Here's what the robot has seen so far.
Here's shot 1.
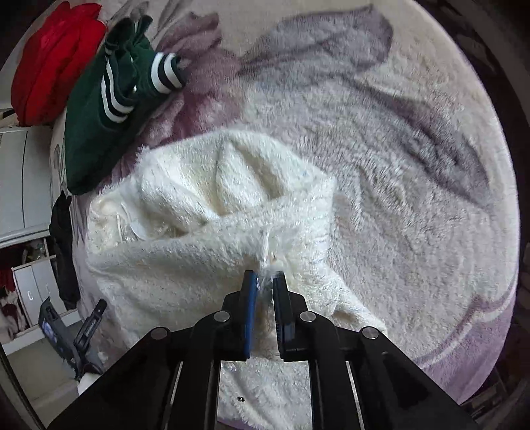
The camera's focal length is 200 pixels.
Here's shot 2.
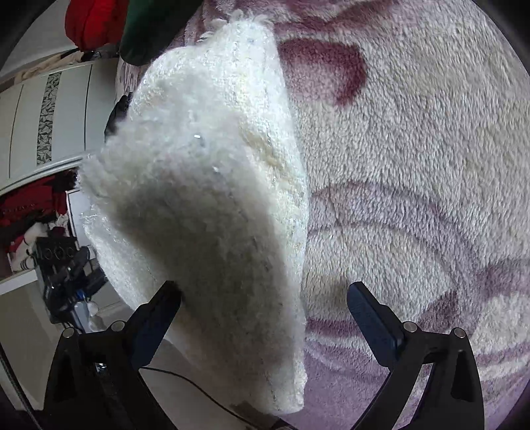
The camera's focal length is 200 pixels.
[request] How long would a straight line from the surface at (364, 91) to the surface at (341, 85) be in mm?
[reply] 14 millimetres
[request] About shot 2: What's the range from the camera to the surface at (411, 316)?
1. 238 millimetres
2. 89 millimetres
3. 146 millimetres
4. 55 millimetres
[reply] 2.
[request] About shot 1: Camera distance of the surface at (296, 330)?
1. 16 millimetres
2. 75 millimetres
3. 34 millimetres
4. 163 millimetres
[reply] 2.
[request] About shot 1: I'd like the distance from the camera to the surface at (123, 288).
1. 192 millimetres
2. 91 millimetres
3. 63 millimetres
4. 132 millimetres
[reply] 1.
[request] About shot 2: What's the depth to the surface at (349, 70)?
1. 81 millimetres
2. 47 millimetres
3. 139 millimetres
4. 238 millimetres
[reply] 1.
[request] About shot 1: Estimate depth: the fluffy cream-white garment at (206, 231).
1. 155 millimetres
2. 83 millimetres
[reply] 1.
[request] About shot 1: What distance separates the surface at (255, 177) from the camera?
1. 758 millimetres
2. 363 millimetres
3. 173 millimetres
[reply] 3.
